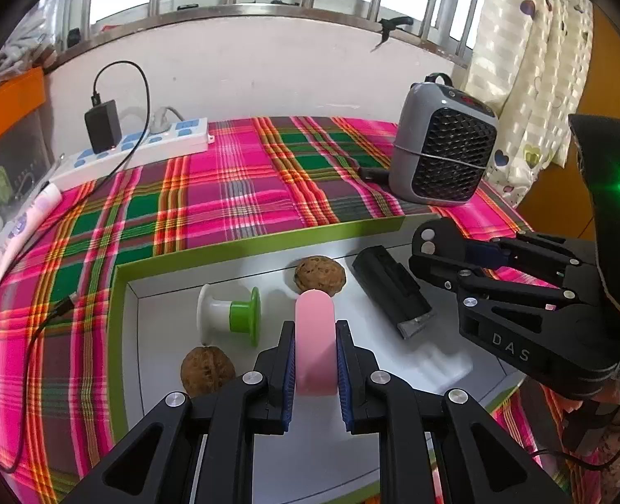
- Which is further into the scene, the point at <348, 58> or the white tray located at <127, 314>? Reply in plain English.
- The point at <348, 58> sits farther back.
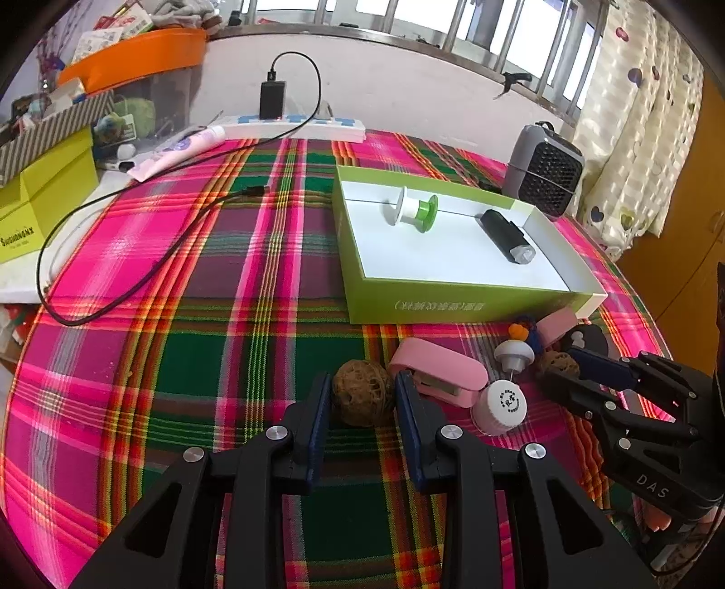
- Which is further into the scene, the point at <357, 175> or the plaid tabletop located at <204, 362>? Reply in plain English.
- The point at <357, 175> sits farther back.
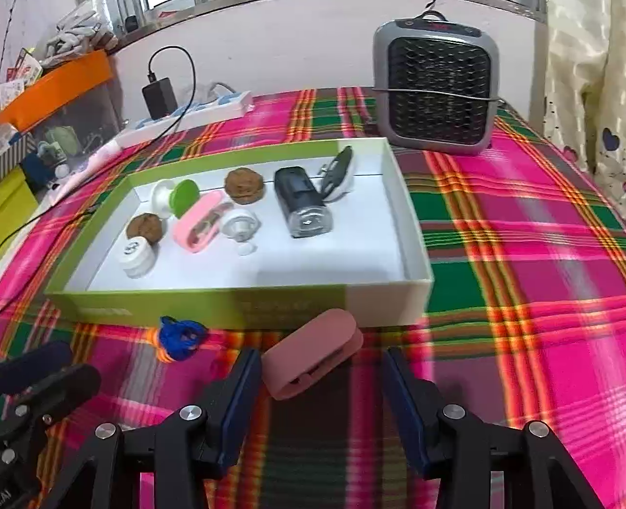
- Which is further into the scene, the pink case located at <312, 354> or the green box located at <204, 305>? Reply in plain English.
- The green box sits farther back.
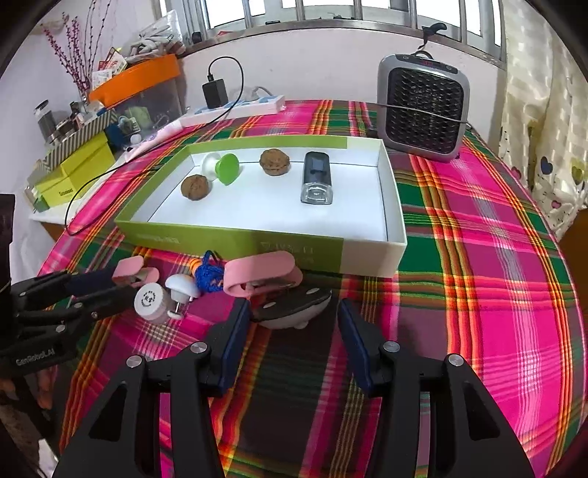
- Which is further into the scene, the grey fan heater located at <423, 107> or the black charger located at <215, 94>? Reply in plain English.
- The black charger sits farther back.
